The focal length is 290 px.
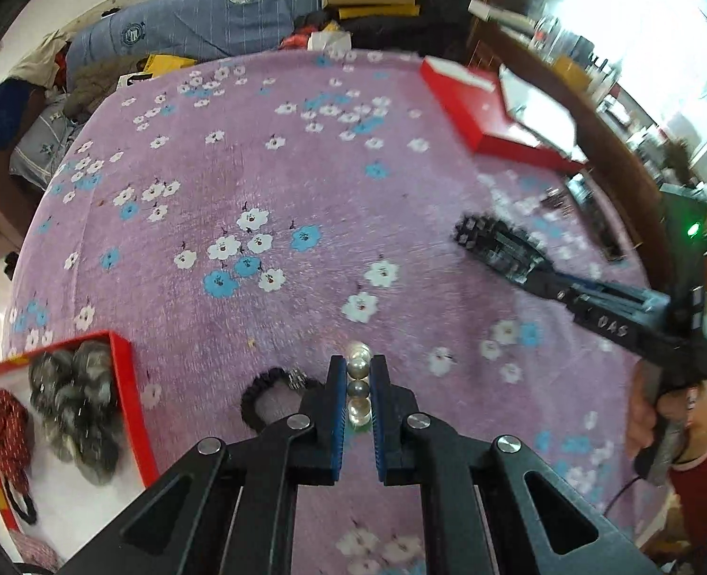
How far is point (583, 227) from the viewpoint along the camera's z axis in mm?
309

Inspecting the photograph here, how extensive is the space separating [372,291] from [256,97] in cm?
30.9

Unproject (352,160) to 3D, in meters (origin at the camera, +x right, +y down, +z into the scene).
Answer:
(-0.001, -0.131, 0.281)

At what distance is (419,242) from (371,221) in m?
0.046

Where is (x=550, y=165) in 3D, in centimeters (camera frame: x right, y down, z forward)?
(29.6, -18.5, 33.9)

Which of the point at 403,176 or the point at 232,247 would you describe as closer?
the point at 232,247

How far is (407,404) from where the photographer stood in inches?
3.40

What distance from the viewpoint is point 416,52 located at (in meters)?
0.843

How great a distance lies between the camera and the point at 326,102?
12.73 inches

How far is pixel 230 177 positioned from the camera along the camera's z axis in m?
0.252

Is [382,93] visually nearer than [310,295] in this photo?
No

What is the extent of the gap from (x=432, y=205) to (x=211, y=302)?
0.216 meters

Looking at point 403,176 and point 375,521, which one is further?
point 403,176

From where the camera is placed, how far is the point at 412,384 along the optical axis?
199 millimetres

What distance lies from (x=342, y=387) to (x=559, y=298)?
172 millimetres

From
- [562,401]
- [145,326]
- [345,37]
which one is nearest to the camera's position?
[145,326]

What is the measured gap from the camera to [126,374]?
15.4 centimetres

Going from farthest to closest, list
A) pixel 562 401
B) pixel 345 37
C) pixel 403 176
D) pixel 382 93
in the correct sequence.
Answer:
pixel 345 37
pixel 382 93
pixel 403 176
pixel 562 401

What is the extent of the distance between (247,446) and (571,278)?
9.46 inches

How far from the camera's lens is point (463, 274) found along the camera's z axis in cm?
24.4

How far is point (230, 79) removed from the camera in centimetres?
33.2

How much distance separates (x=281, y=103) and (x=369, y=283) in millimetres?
272

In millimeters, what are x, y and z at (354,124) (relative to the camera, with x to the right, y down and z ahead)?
(1, -193, 308)
